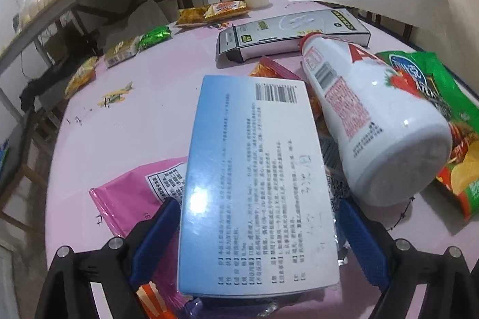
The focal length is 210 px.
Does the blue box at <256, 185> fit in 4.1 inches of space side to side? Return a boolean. True
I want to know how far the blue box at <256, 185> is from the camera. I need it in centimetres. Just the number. 9.4
